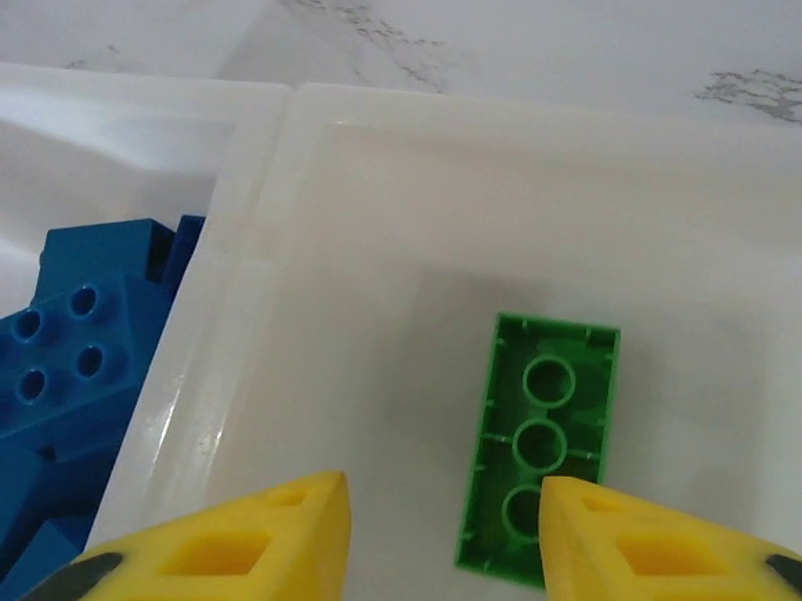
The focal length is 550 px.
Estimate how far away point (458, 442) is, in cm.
16.0
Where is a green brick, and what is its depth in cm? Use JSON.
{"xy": [548, 398], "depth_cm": 13.6}
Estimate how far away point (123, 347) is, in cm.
13.1
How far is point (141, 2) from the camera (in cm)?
24.3
